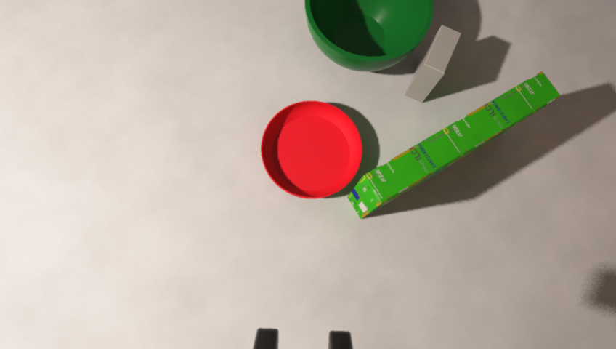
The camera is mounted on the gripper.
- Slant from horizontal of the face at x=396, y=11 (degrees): 54
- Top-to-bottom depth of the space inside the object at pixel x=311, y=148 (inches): 0.6
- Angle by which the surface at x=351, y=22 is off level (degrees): 0
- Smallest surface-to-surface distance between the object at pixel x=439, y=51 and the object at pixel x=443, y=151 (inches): 1.7
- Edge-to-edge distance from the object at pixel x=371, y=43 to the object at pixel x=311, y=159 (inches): 1.5
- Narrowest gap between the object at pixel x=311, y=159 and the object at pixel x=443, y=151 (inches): 0.3
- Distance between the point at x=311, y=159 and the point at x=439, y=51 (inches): 5.9
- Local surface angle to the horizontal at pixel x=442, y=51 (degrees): 0
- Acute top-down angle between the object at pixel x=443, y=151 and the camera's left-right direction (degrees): 31
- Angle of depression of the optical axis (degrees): 77
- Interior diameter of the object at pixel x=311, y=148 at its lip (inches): 3.6
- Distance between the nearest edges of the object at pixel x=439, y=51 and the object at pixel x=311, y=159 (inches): 2.6
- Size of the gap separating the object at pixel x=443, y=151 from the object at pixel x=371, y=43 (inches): 3.1
